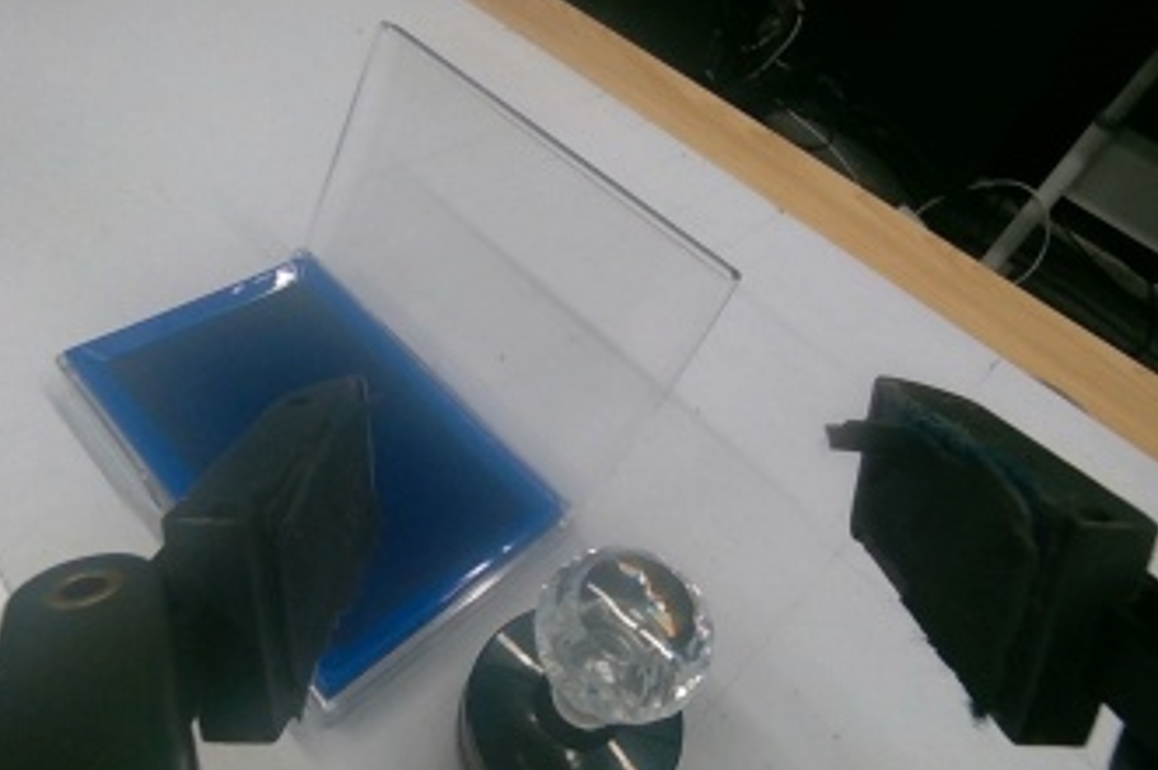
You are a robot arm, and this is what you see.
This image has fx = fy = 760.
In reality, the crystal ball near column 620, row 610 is 3 cm wide.
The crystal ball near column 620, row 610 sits 14 cm from the camera.
